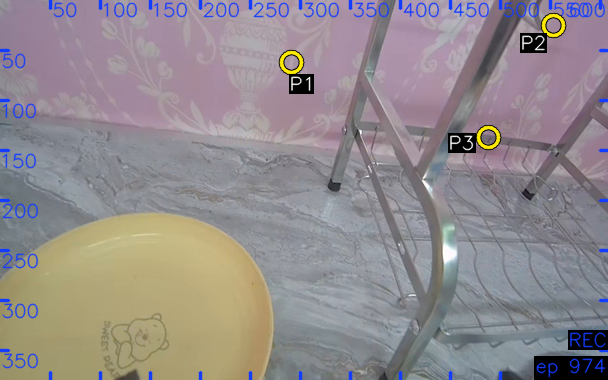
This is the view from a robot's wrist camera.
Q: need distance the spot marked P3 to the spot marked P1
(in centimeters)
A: approximately 27.5 cm
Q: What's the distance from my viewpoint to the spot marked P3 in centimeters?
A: approximately 47.0 cm
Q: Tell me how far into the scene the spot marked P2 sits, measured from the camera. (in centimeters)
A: approximately 46.4 cm
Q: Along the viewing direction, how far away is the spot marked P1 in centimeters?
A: approximately 46.5 cm
